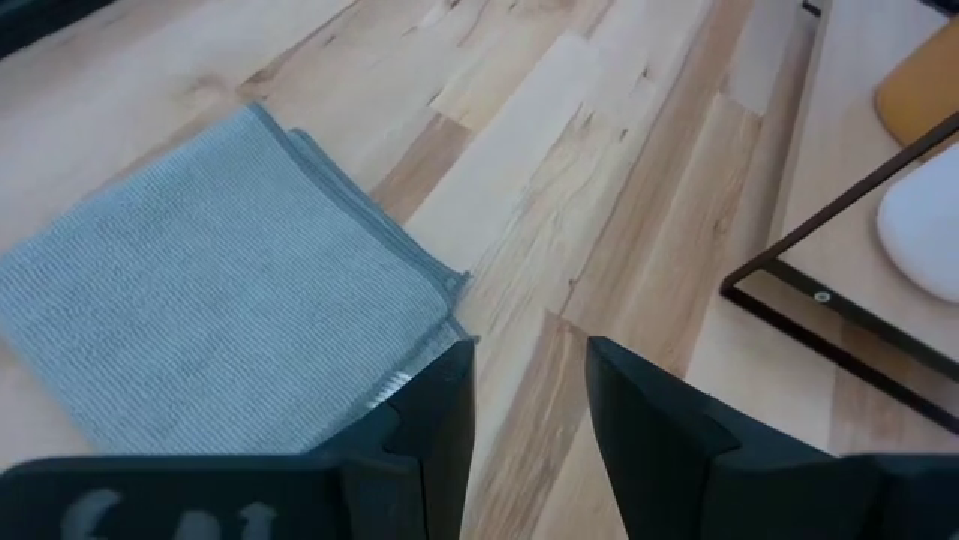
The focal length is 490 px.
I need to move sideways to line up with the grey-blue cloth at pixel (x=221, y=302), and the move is twelve centimetres to the left.
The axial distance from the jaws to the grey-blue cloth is ten centimetres.
